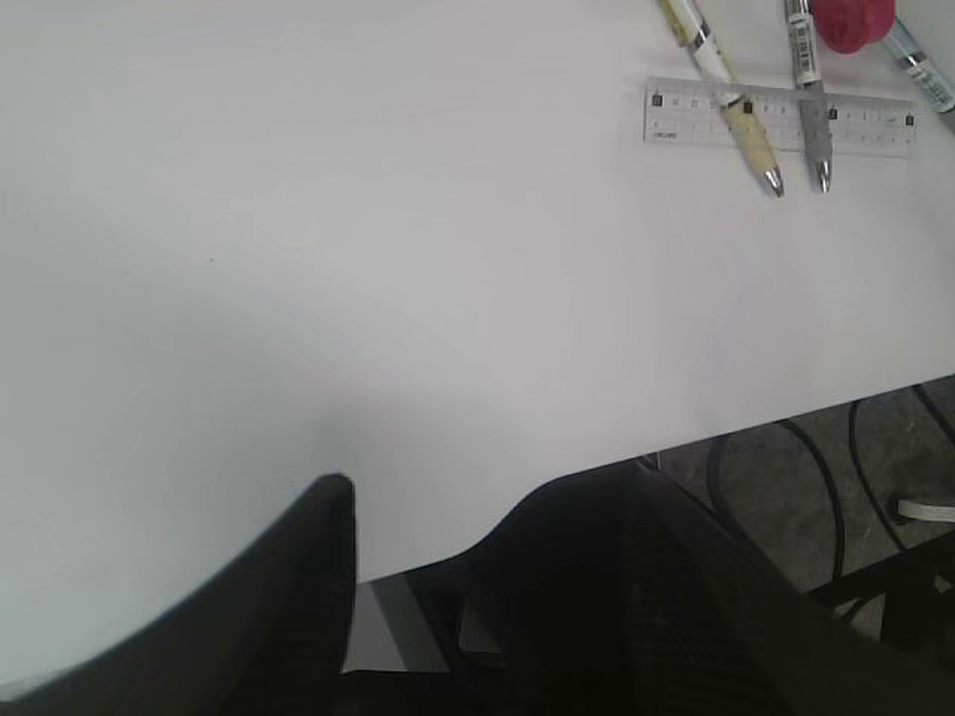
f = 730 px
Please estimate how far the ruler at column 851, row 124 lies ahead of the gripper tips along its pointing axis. Around 304 millimetres forward.
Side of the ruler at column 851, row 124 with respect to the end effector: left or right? Should be right.
